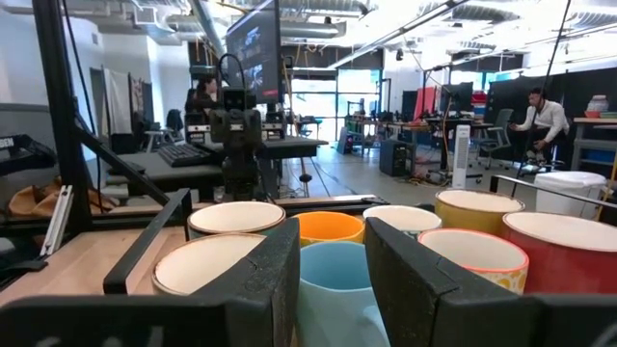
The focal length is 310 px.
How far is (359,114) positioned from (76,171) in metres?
5.62

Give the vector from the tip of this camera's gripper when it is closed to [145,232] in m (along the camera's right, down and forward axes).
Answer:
(-0.128, 0.024, 0.119)

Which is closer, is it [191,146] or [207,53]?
[191,146]

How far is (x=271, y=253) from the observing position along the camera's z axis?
3.03 inches

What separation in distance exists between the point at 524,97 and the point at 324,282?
6.16 m

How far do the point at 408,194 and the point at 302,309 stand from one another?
412.0 cm

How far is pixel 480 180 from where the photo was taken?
461.4cm

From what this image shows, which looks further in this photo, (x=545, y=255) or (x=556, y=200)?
(x=556, y=200)

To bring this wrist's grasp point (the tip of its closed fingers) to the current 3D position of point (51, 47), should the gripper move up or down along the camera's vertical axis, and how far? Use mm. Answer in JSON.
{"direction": "up", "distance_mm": 266}

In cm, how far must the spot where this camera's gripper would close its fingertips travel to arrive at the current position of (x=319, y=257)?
20.2

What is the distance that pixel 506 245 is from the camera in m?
0.27

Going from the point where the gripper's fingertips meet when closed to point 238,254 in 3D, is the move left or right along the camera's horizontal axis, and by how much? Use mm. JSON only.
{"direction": "left", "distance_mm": 63}

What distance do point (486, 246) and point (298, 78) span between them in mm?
5885

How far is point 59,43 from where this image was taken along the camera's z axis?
60.8 centimetres

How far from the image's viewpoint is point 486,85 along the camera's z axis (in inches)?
226.78

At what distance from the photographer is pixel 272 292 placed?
6.0 centimetres

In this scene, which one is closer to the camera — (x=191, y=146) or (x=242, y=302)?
(x=242, y=302)

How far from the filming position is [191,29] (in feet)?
18.10

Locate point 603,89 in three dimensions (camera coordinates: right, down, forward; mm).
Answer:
(4103, -1181, 4279)

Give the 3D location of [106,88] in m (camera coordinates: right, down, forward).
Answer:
(-3.153, -1.375, 4.928)

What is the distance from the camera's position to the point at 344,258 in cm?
30.2

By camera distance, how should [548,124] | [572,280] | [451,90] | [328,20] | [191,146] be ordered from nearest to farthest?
[572,280]
[191,146]
[548,124]
[451,90]
[328,20]

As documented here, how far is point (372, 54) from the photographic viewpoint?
5953 millimetres

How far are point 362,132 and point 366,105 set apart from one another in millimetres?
589

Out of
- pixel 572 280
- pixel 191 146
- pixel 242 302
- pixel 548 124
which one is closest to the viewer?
pixel 242 302

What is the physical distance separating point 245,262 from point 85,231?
0.80 metres

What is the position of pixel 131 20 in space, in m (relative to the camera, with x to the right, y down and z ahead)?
(-2.907, -2.581, 5.195)
